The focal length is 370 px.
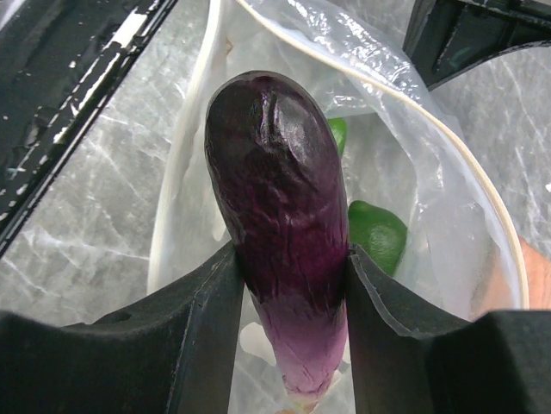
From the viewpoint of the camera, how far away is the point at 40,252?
0.253m

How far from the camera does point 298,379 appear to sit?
16.0 cm

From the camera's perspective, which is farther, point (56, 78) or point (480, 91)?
point (480, 91)

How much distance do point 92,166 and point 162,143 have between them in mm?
49

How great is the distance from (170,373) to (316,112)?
7.7 cm

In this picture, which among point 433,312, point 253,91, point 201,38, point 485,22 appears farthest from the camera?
point 201,38

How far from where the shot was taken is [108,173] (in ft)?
0.883

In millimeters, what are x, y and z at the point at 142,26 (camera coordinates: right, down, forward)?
(-97, -133, 283)

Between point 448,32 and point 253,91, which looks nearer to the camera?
point 253,91

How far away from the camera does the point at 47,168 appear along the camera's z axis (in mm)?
257

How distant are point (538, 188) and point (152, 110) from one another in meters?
0.419

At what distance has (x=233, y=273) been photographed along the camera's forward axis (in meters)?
0.124

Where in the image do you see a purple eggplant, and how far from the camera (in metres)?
(281,198), 0.107 metres

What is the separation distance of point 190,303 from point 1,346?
5.0 centimetres

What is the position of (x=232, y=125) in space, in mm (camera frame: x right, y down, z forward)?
(-12, -22, 104)

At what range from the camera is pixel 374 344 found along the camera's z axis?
8.2 cm

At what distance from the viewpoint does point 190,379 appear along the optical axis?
83 mm

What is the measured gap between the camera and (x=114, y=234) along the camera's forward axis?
0.877 ft
